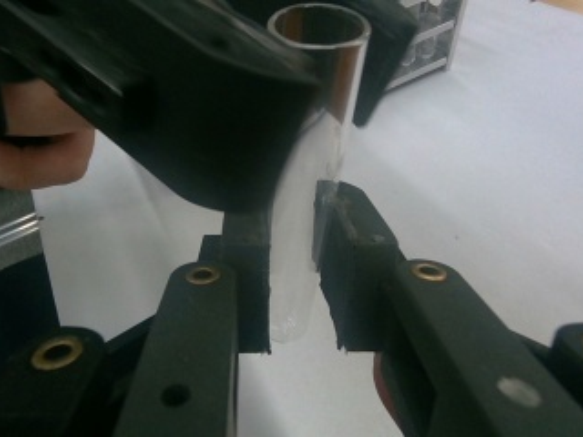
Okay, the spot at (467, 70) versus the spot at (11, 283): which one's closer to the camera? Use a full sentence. When the spot at (467, 70) and the spot at (11, 283) are compared by distance to the camera, the closer is the spot at (11, 283).
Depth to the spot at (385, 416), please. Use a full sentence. The distance between the camera and the spot at (385, 416) comes out to 17.0cm.
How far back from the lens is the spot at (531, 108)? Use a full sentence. The distance from the camera to the spot at (531, 108) is 29.7cm.
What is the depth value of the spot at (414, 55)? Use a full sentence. Judging by eye, the spot at (414, 55) is 31.4cm from the camera.
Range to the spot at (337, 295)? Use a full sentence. The picture puts the spot at (337, 295) at a depth of 8.5cm.
